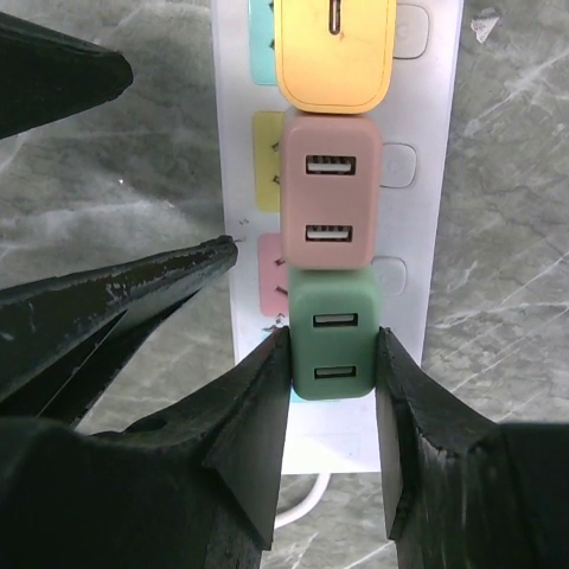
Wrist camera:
- What's the real length of the pink plug at pixel (331,195), longest dimension? (Unit: inches)
- It comes to about 1.6 inches.
- For my lab report, what is the width of the pink plug at pixel (331,195)? (Unit: inches)
- About 1.0 inches across.
- Which is closer to the camera if you compare the white power strip at pixel (429,237) and the pink plug at pixel (331,195)?
- Should be the pink plug.
- Which of these is closer to the viewer: the green plug at pixel (334,330) or the yellow plug at pixel (334,48)?
- The yellow plug sits closer.
- How far do you reckon the pink plug at pixel (331,195) is from the white power strip at pixel (429,237)? (Unit: inches)
- Roughly 2.6 inches.
